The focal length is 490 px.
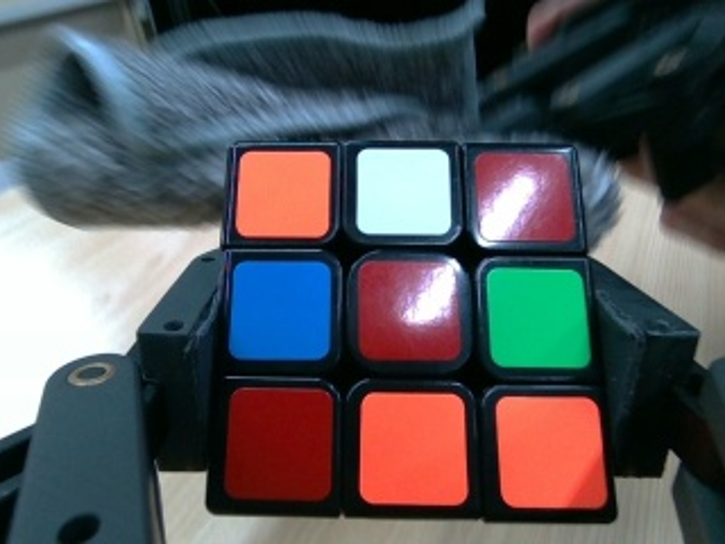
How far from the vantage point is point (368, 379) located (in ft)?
0.253

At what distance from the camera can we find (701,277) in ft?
0.971

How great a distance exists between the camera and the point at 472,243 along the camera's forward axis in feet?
0.273

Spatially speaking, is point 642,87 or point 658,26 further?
point 658,26

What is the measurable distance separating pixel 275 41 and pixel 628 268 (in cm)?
26.3

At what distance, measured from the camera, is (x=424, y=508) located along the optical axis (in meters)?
0.072

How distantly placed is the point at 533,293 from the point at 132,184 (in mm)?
108

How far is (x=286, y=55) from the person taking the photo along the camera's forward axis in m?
0.135

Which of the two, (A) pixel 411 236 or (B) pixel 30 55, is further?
(B) pixel 30 55

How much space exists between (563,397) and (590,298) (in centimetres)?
1.7

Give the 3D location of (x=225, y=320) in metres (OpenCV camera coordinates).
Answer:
(-0.023, 0.008, 0.080)

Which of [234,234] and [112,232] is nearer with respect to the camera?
[234,234]

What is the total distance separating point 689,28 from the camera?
0.121 metres

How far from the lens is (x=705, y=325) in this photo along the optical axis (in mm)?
266

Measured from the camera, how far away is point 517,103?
14.6cm

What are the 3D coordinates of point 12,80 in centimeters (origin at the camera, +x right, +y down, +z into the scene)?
(-105.4, -57.7, 142.1)
